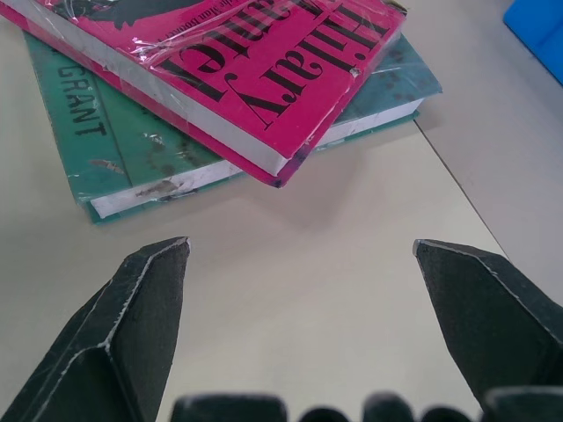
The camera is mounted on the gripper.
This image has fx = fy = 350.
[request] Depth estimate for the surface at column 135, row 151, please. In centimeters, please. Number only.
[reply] 18.2
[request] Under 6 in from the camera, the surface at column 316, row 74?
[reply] No
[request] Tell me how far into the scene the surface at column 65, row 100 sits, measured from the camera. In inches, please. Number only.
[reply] 7.2
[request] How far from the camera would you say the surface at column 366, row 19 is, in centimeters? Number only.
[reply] 22.8
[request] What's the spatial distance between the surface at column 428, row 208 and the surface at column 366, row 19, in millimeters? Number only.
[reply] 136
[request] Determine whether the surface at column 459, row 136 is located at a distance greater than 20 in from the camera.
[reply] No
